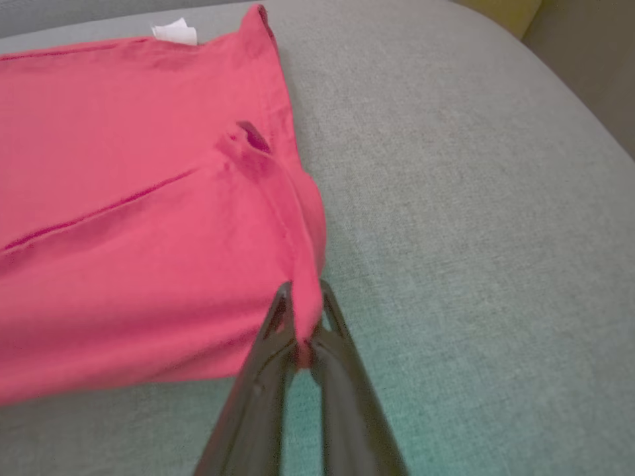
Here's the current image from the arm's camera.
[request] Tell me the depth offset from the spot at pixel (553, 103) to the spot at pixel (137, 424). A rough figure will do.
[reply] Approximately -13 centimetres
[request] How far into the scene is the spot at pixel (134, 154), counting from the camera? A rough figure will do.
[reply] Approximately 16 centimetres
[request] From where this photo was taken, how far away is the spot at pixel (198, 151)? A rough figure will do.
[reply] Approximately 16 centimetres
